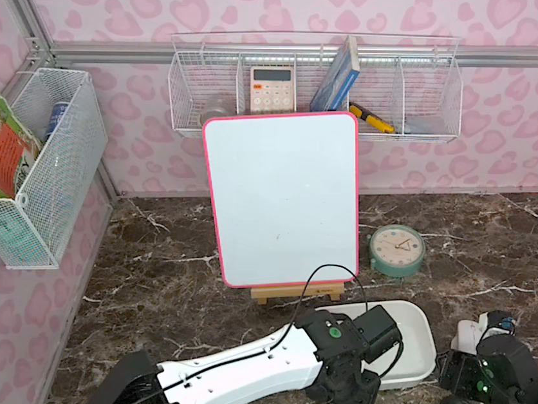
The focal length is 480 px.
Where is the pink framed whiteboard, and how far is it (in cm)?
(274, 232), 94.2 cm
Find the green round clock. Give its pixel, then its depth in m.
(396, 250), 1.080 m
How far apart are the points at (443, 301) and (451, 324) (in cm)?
5.4
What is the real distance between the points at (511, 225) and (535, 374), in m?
0.59
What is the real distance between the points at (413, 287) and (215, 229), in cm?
44.3
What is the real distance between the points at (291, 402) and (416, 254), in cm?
42.0
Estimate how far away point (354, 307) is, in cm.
93.9
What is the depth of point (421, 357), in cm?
93.6
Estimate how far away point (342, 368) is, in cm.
57.6
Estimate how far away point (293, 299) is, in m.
1.03
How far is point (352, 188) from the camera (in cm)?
91.4
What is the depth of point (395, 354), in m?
0.67
